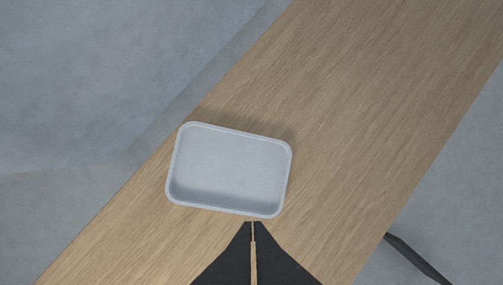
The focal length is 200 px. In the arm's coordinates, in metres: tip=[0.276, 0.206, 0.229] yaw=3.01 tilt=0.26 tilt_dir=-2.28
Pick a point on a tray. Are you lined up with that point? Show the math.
Tray: pixel (228, 170)
Where the gripper would land: (231, 173)
Gap right in the image ≈ -0.006 m
Gap up in the image ≈ 0.007 m
Image right, in the arm's axes = (cos(yaw), sin(yaw)) = (cos(3.01), sin(3.01)) = (-0.991, 0.131)
Image up, in the arm's axes = (-sin(yaw), cos(yaw)) = (-0.131, -0.991)
Move = gap right * image right + gap up * image up = -0.006 * (-0.991, 0.131) + 0.007 * (-0.131, -0.991) = (0.005, -0.008) m
Target = tip + move = (0.276, 0.206) + (0.005, -0.008) = (0.281, 0.198) m
Length of the move = sqrt(0.005^2 + (-0.008)^2) = 0.009 m
Lined up (within 0.02 m)? 0.009 < 0.02, so yes
